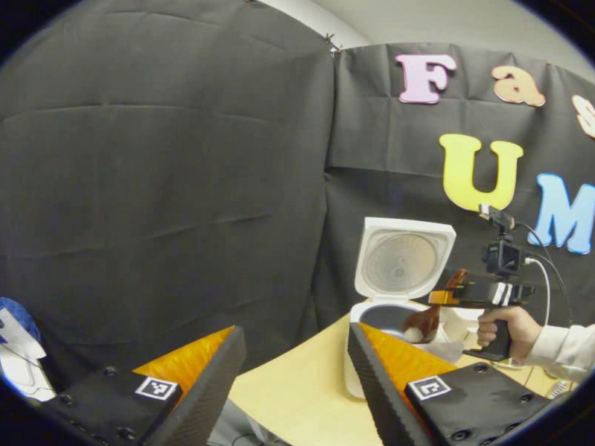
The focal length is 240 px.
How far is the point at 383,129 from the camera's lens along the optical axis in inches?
40.43

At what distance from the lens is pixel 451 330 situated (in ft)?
1.816

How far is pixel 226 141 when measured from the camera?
0.772 meters

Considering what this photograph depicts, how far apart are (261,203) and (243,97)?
19.14 inches

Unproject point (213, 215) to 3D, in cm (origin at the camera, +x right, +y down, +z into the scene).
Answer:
(-28.9, -2.9, 78.1)

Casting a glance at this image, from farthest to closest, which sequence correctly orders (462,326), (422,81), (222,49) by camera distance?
(422,81) > (222,49) > (462,326)

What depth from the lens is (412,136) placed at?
0.941 m

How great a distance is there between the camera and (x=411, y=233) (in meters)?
0.573

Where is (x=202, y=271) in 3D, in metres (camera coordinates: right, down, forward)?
(-0.334, 0.192, 0.770)

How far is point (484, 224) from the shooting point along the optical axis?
30.04 inches

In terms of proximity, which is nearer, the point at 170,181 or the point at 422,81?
the point at 170,181

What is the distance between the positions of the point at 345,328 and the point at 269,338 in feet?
1.610

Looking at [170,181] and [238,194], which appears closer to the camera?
[170,181]

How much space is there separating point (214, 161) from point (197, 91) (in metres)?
0.296

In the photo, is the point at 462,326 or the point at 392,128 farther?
the point at 392,128

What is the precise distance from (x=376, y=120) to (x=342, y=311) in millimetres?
1155

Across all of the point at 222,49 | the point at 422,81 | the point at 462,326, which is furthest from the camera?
the point at 422,81

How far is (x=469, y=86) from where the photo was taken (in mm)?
707

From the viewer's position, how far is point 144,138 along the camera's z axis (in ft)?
1.834

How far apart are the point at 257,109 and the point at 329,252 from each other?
857 millimetres

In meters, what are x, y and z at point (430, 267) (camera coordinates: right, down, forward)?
(0.385, 0.147, 0.604)

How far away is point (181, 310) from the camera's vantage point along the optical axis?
2.339 ft

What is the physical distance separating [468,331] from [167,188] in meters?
1.056
